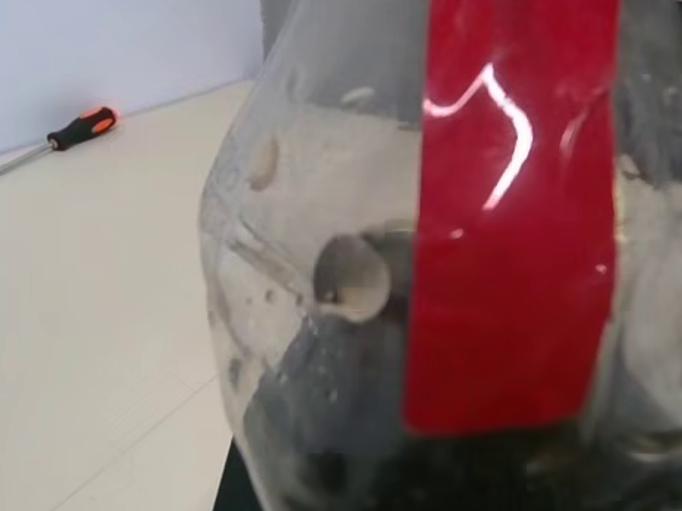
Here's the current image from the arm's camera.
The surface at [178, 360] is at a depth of 34.2 centimetres.
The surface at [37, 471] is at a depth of 27.9 centimetres.
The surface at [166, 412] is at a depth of 30.9 centimetres.
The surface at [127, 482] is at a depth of 27.3 centimetres.
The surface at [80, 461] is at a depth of 28.4 centimetres.
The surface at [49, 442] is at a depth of 29.4 centimetres.
